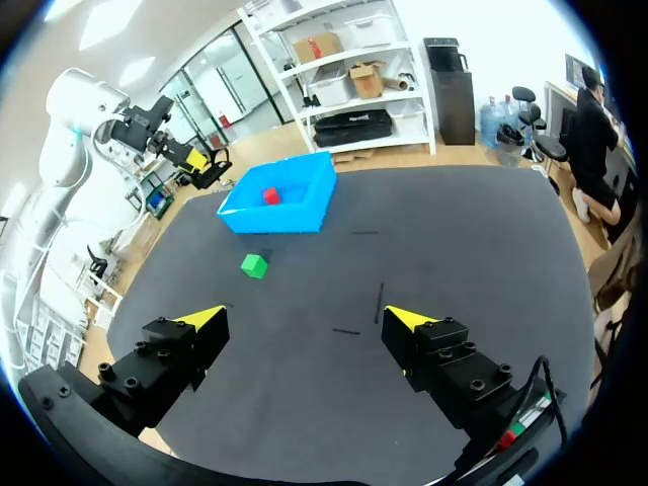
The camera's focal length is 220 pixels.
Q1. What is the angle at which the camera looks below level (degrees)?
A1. 46°.

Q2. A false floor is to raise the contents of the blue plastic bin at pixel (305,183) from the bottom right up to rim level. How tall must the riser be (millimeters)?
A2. 70 millimeters.

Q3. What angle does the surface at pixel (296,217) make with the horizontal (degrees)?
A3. 87°.

